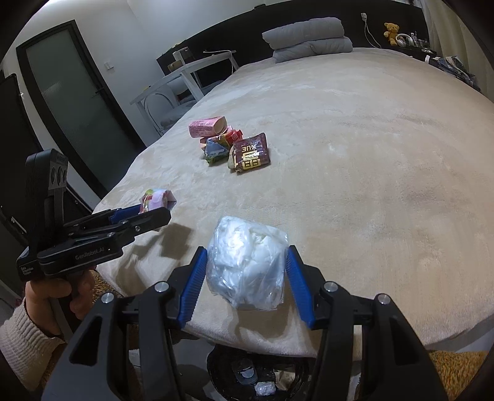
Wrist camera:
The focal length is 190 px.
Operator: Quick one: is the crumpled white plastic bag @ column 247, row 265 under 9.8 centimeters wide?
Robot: Yes.
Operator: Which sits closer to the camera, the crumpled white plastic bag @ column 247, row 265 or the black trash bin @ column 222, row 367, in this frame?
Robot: It looks like the crumpled white plastic bag is nearer.
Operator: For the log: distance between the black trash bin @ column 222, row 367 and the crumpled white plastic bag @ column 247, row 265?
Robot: Roughly 49.5 centimeters.
